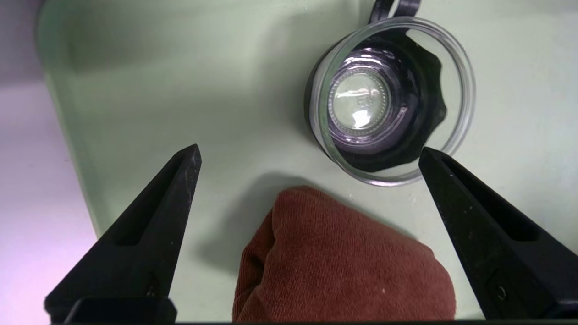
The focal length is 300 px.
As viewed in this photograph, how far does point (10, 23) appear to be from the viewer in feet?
0.480

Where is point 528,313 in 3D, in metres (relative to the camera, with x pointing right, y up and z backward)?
(0.055, -0.035, -0.068)

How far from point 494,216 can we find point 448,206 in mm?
17

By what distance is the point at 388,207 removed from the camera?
0.653ft

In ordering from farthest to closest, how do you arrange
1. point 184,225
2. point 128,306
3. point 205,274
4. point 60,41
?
1. point 205,274
2. point 60,41
3. point 184,225
4. point 128,306

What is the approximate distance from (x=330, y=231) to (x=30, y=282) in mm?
182

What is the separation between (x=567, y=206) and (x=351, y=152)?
0.615 ft

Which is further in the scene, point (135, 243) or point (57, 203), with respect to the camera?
point (57, 203)

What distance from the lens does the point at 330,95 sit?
0.579 feet

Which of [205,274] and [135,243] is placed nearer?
[135,243]

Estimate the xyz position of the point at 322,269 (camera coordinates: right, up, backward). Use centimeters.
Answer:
(1.5, -5.0, -13.7)

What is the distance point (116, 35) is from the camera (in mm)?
152

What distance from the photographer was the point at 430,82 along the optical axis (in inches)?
6.25

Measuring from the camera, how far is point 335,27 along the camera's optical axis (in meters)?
0.169

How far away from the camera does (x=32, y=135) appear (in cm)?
15.8

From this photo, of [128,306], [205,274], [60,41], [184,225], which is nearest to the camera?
[128,306]

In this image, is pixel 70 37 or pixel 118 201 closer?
pixel 70 37

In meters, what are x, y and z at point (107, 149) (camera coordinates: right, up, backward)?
(-0.101, 0.007, -0.163)

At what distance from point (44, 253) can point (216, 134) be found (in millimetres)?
125

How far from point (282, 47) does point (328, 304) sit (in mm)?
136

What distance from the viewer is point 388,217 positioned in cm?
20.1

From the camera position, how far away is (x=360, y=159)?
0.168 meters

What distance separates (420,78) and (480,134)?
74 millimetres
